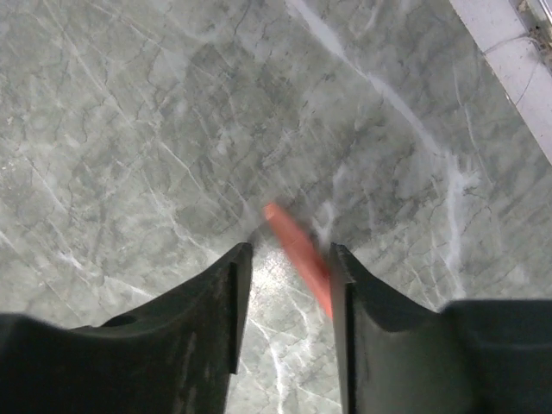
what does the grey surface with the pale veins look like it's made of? marble or marble-look stone
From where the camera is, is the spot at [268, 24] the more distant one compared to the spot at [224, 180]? nope
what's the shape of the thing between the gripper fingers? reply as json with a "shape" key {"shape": "long and thin, like a stick"}
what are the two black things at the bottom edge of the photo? the gripper's fingers
